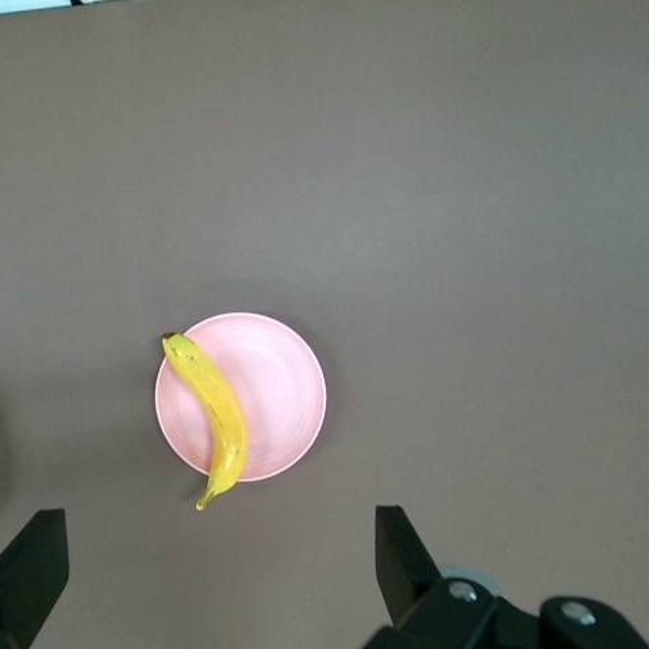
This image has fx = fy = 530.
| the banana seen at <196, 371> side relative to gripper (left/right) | left |
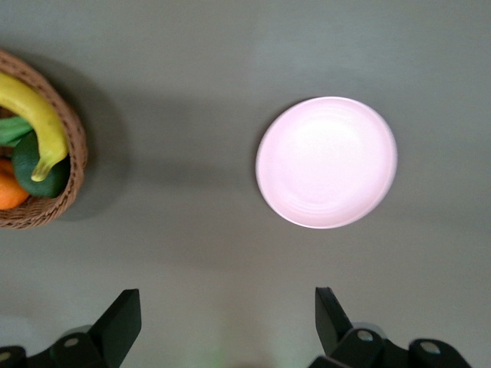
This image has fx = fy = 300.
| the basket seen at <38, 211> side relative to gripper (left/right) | left |
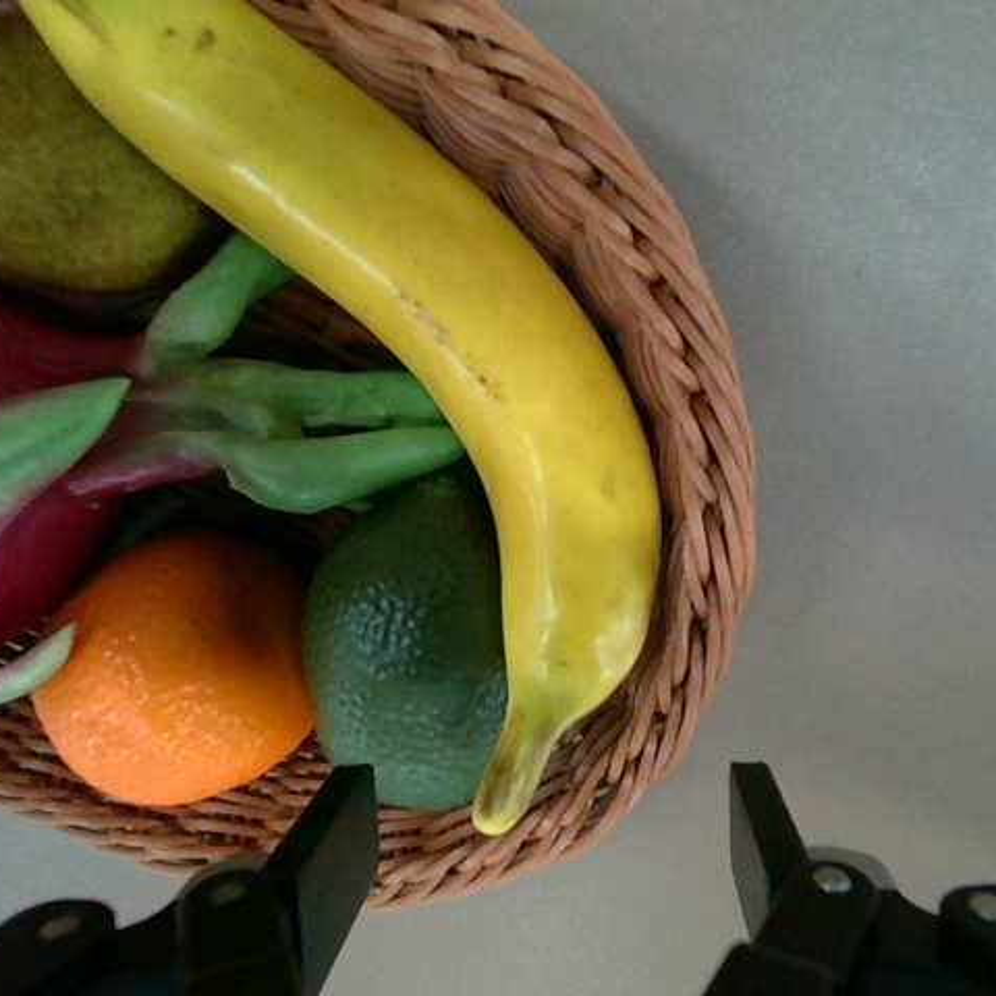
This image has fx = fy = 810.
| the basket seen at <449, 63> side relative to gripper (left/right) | left |
